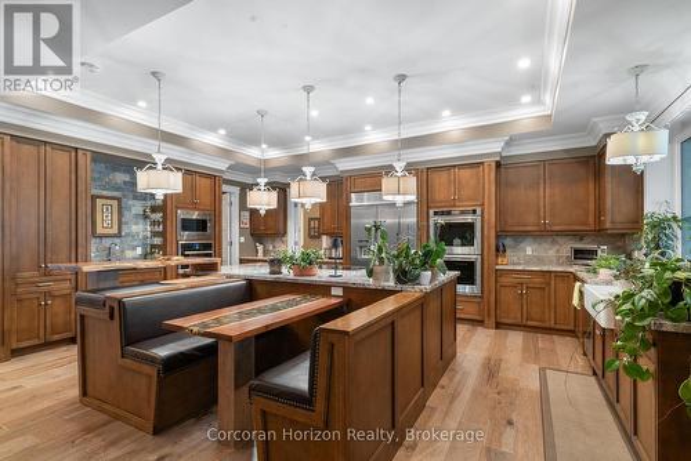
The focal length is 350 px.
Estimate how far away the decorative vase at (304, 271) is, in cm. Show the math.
Edge pixels: (292, 270), (317, 270)
Real size ~ 25.0 cm
Size in the image = 317 - 292 = 25 px
Distance from the camera = focal length * real size / size in the image = 350 * 25.0 / 25 = 350.0 cm
